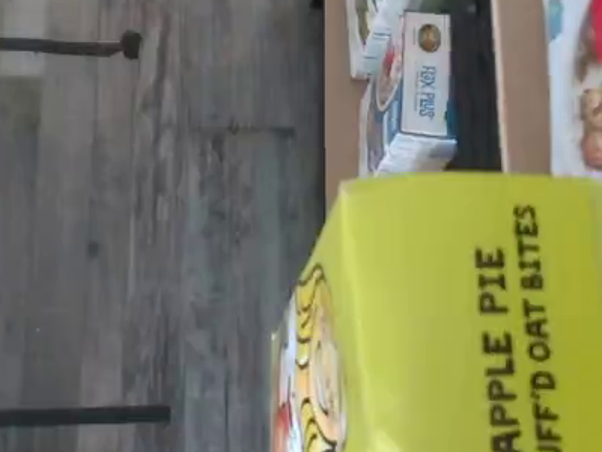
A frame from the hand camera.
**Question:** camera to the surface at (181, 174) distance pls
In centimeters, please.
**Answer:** 110.2 cm

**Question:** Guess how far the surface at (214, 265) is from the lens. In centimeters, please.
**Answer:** 106.7 cm

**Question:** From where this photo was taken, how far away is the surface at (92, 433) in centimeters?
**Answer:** 99.4 cm

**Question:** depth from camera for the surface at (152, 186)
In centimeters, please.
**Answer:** 109.4 cm

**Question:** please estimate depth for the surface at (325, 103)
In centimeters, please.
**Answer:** 106.7 cm

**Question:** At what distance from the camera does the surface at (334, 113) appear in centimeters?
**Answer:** 106.5 cm

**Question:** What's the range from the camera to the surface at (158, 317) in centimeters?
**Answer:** 104.2 cm

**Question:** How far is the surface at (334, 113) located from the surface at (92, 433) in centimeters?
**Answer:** 45.7 cm

